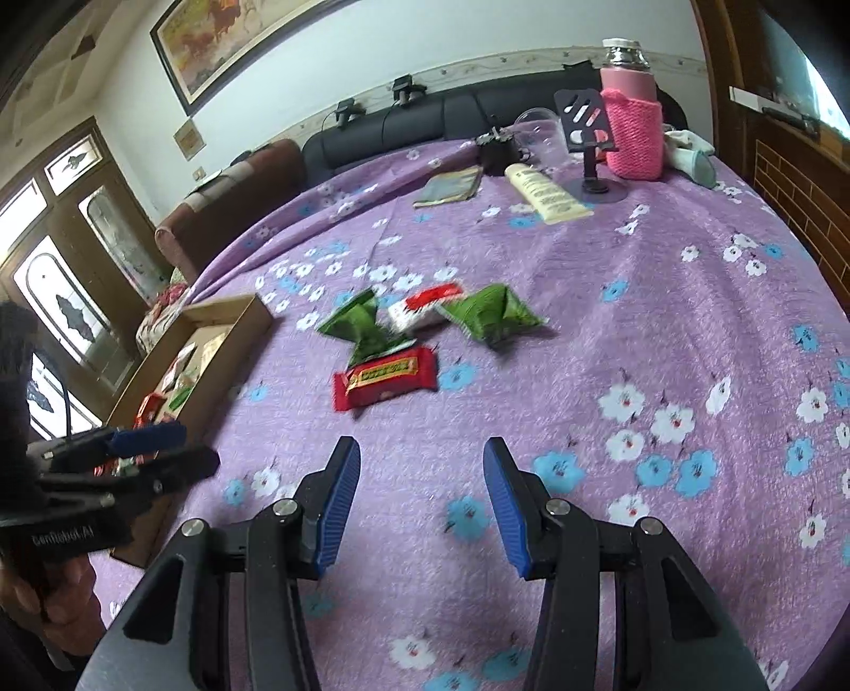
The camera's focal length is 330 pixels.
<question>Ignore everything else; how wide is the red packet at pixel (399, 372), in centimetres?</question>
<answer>about 2.6 cm</answer>
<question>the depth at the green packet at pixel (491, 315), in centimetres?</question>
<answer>about 18.7 cm</answer>
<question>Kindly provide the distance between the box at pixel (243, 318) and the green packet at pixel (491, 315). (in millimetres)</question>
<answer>about 234 mm</answer>
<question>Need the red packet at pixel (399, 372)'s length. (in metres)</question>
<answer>about 0.069 m</answer>
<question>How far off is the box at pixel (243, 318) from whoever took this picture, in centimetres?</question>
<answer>about 28.3 cm</answer>
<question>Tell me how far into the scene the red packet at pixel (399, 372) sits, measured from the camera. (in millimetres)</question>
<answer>about 197 mm</answer>
